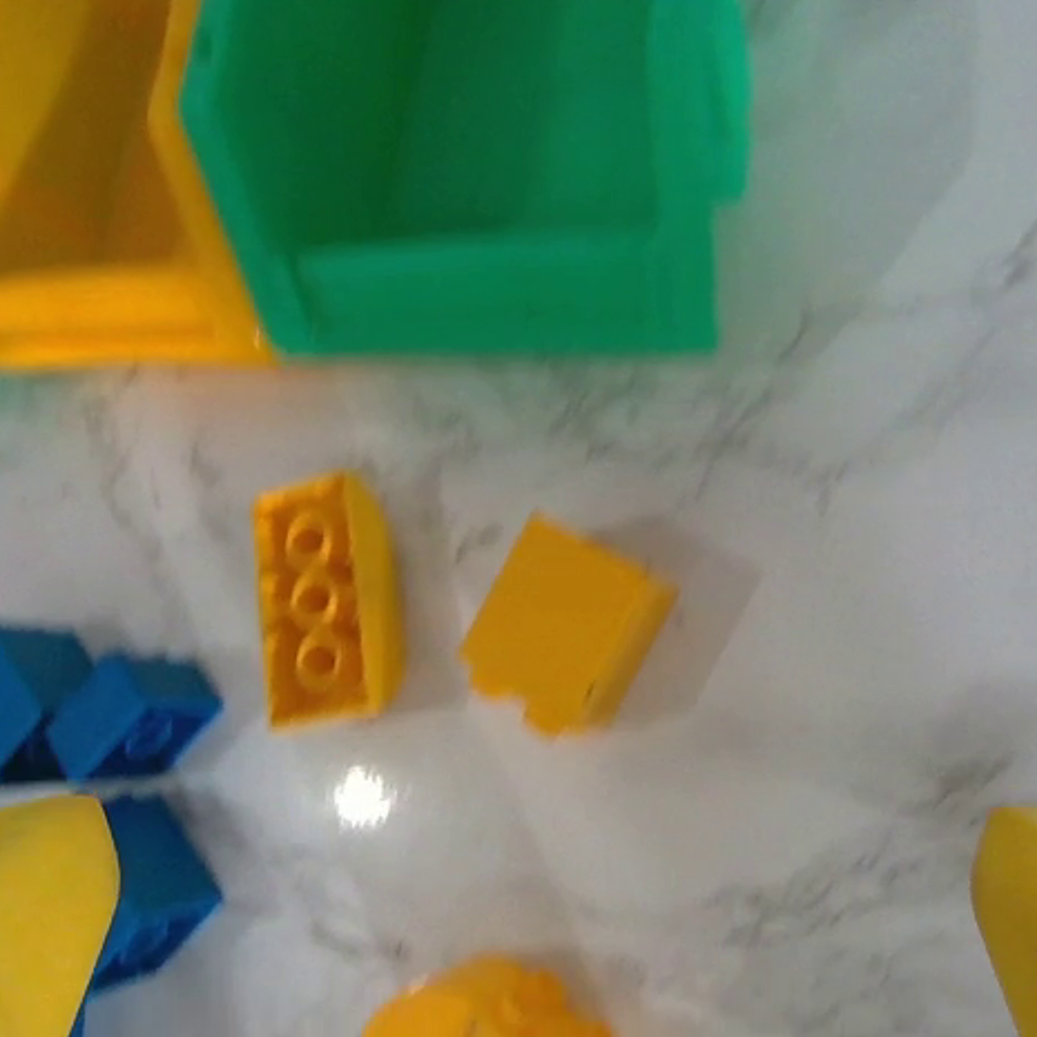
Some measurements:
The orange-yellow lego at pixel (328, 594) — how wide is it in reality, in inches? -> ~1.4 inches
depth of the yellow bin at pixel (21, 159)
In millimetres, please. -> ~285 millimetres
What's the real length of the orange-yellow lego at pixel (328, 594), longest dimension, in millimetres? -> ~63 millimetres
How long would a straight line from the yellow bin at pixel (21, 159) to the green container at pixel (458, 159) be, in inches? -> ~5.8 inches
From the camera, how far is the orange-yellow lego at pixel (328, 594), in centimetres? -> ~23.2 centimetres
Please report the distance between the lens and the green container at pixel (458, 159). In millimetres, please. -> ~266 millimetres
